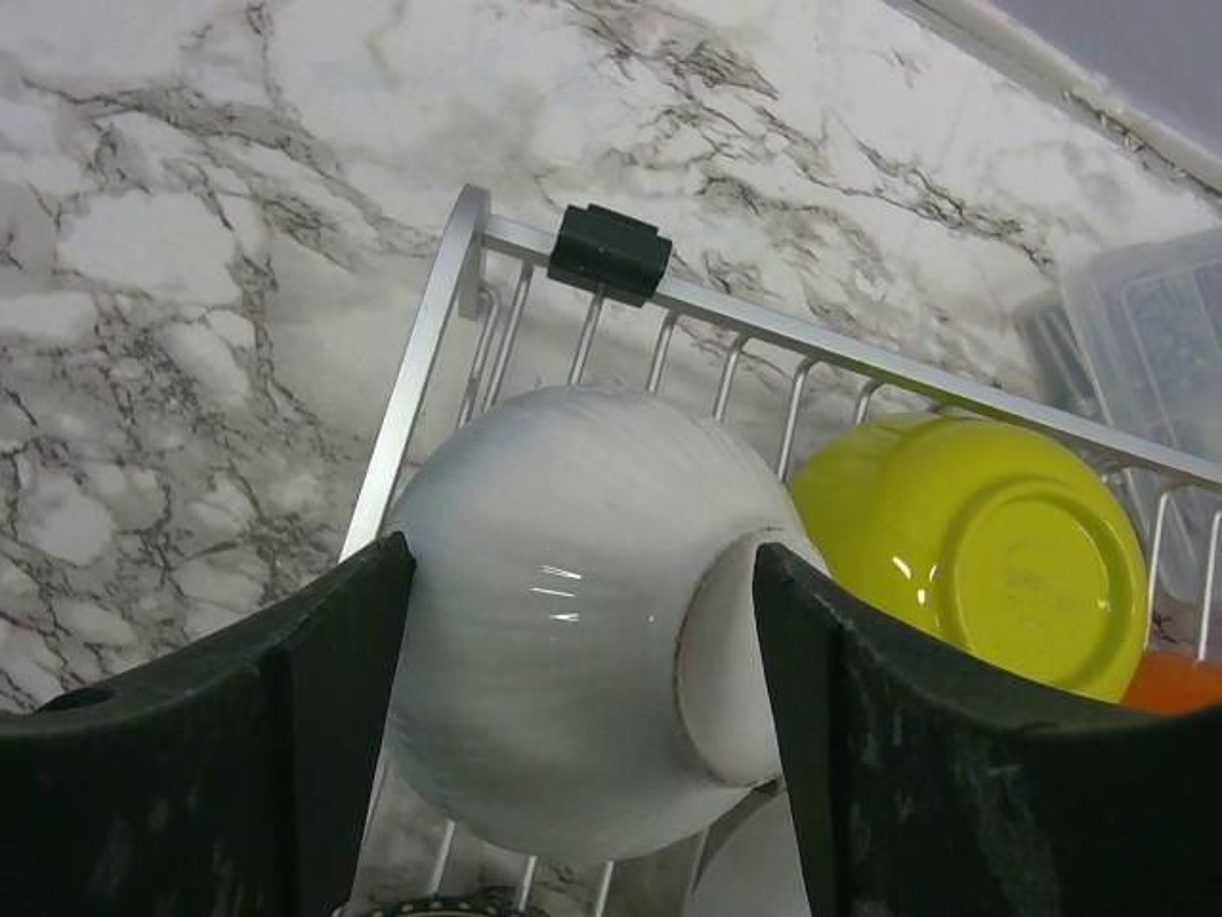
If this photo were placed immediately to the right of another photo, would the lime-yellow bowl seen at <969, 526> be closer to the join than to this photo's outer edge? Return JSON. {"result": "no"}
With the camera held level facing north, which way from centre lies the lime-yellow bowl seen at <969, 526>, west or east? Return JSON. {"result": "east"}
